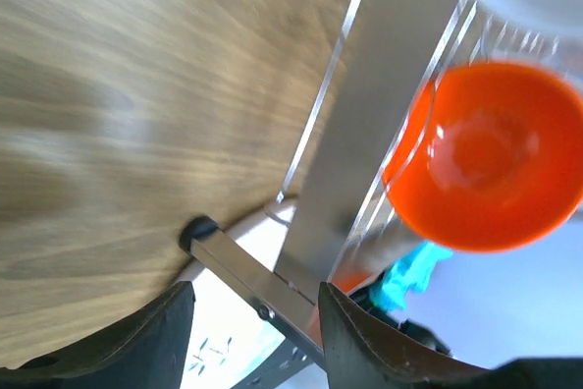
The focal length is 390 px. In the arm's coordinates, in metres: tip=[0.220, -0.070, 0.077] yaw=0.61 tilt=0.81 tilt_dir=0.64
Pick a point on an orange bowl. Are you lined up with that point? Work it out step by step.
Orange bowl: pixel (492, 179)
Where the gripper would land if it went straight down: (154, 206)
Error right in the image ≈ 0.171 m
Error up in the image ≈ -0.029 m (as if seen from straight overhead; perspective puts the point's pixel above the landing spot)
Image right, in the arm's axes = (cos(yaw), sin(yaw)) = (cos(0.61), sin(0.61)) = (0.820, 0.573)
Image up, in the arm's axes = (-sin(yaw), cos(yaw)) = (-0.573, 0.820)
Move = error right × image right + error up × image up = 0.171 × (0.820, 0.573) + (-0.029) × (-0.573, 0.820) = (0.157, 0.074) m
Target = tip + move = (0.220, -0.070) + (0.157, 0.074) = (0.377, 0.004) m
Distance to move = √(0.157² + 0.074²) = 0.174 m
Lined up (within 0.02 m)? 0.174 ≥ 0.02, so no
